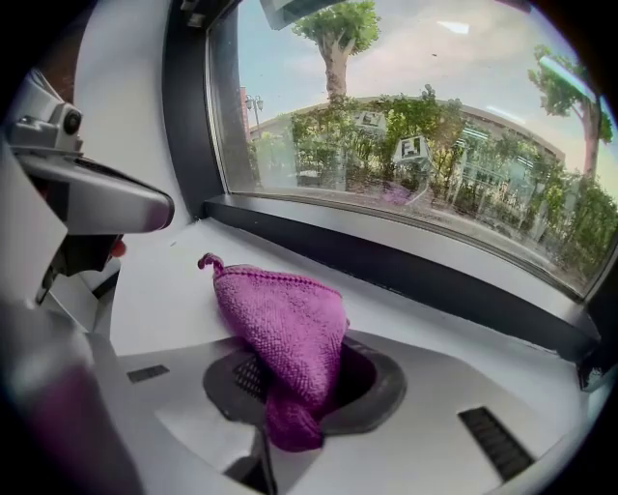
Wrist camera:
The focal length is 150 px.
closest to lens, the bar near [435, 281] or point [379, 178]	The bar near [435, 281].
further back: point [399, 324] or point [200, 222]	Point [200, 222].
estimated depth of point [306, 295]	9.1cm.
